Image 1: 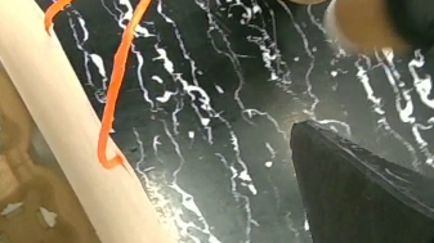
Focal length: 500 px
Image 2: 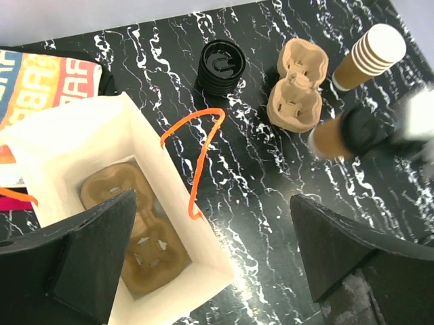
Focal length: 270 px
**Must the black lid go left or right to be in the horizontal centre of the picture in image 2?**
left

